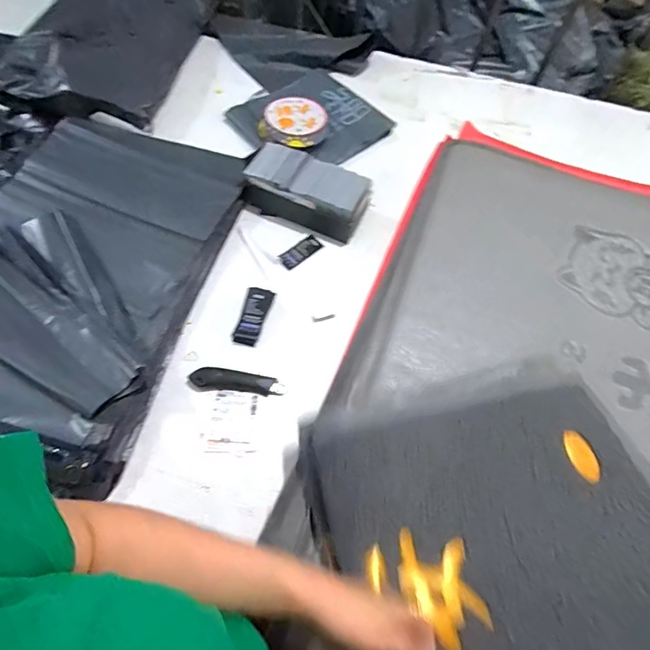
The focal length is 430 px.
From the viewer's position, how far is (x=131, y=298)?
0.725 m

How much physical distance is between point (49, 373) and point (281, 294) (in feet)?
1.221

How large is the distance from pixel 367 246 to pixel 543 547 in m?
0.551

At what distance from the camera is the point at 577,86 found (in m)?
1.466

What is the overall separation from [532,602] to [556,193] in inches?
26.44

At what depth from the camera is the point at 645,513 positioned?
51.9 cm

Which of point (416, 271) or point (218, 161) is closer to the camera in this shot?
point (416, 271)

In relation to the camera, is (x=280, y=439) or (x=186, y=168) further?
(x=186, y=168)

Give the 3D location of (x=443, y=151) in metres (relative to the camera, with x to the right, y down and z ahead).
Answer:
(0.239, -0.351, 0.873)

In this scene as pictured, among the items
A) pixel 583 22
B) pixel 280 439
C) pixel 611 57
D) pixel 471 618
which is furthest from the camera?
pixel 611 57

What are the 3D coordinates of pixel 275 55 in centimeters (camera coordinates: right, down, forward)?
(-12.2, -65.6, 105.3)

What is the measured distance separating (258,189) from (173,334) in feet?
1.023

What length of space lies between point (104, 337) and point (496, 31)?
1.569 meters

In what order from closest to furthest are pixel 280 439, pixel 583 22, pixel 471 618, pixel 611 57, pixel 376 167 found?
pixel 471 618 → pixel 280 439 → pixel 376 167 → pixel 583 22 → pixel 611 57

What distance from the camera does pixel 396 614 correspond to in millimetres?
388

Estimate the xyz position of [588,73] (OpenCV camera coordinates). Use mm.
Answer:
(916, -874, 1506)

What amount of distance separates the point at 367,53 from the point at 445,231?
599 mm

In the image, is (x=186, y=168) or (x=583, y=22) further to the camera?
(x=583, y=22)

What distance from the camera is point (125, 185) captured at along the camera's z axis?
32.35 inches

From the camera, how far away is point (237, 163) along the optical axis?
2.753ft

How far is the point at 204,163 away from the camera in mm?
848

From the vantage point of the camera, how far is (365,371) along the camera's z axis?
0.631 metres

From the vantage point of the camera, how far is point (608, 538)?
1.624 ft
